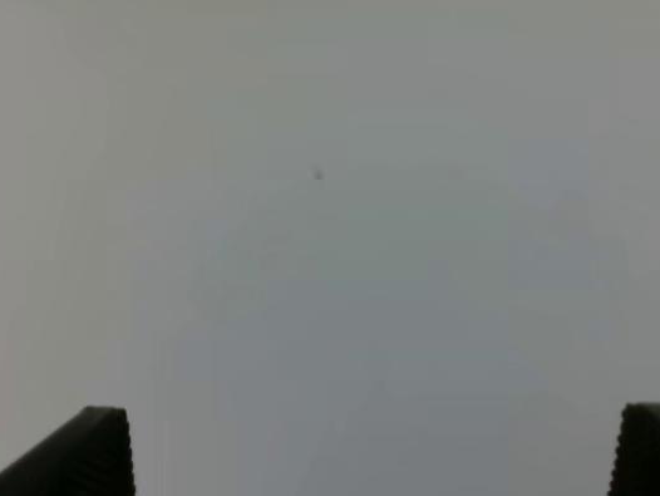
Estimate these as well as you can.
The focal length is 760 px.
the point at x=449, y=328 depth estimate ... 328 millimetres
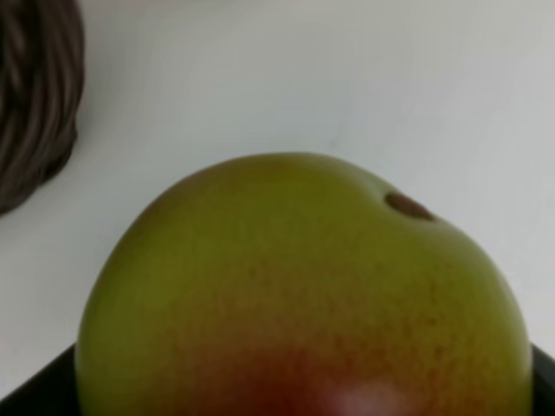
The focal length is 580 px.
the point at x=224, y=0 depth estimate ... 214 millimetres
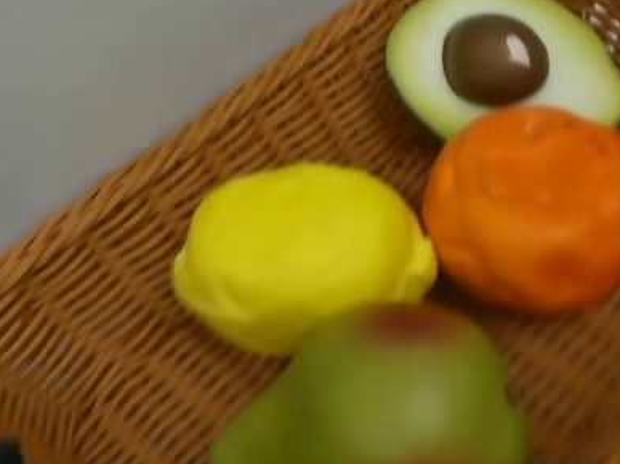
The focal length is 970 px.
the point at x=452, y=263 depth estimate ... 297 millimetres
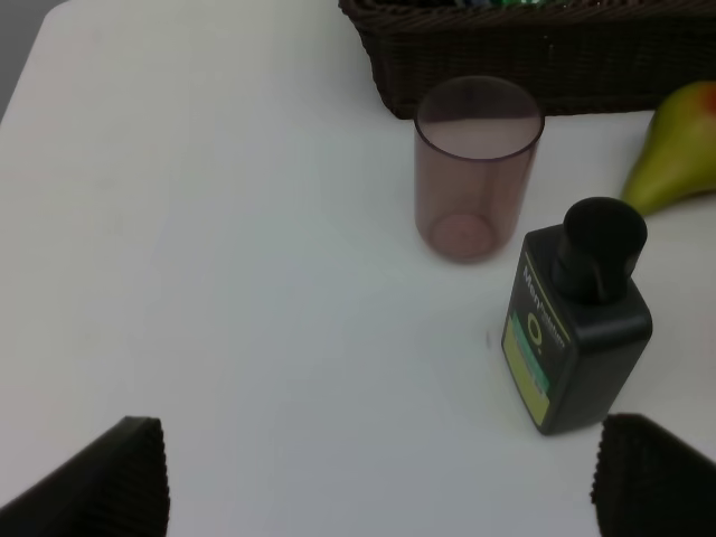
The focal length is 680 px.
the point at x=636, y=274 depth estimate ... 392 millimetres
